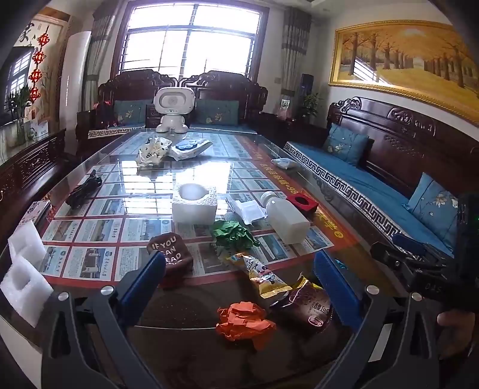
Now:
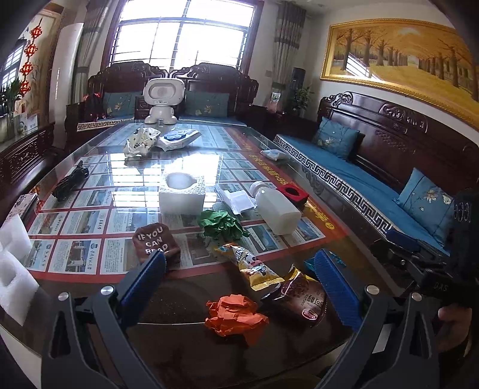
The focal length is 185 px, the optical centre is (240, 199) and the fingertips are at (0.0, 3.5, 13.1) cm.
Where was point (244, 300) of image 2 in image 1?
[253, 307]
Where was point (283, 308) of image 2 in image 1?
[290, 315]
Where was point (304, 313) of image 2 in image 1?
[311, 320]
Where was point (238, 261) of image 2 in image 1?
[249, 270]
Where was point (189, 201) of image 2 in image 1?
[201, 212]
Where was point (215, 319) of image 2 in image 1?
[226, 325]
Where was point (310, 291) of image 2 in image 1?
[316, 299]
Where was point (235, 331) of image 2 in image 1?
[244, 336]
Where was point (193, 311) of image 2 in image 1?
[204, 316]
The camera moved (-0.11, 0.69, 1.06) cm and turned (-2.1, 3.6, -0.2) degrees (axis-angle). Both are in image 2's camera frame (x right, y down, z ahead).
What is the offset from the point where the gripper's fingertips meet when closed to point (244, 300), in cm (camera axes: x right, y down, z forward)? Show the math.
Match in image 1: (253, 307)
Lens distortion: too large to triangulate
Depth by eye ≈ 17.3 cm
Right of the camera ≈ 0.4 cm
Down from the camera ≈ 10.5 cm
From the fingertips = (right, down, depth) - fingertips = (0.4, 10.5, 17.3) - (0.0, 3.5, 13.1) = (0.4, 7.0, 4.2) cm
Between the fingers? no
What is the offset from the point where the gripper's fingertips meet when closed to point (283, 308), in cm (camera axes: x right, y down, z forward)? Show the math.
Match in image 1: (290, 315)
Lens distortion: too large to triangulate
Depth by eye ≈ 19.0 cm
Right of the camera ≈ 5.1 cm
Down from the camera ≈ 13.0 cm
From the fingertips = (right, down, depth) - fingertips = (5.1, 13.0, 19.0) - (0.0, 3.5, 13.1) = (5.1, 9.5, 5.9) cm
Between the fingers? no
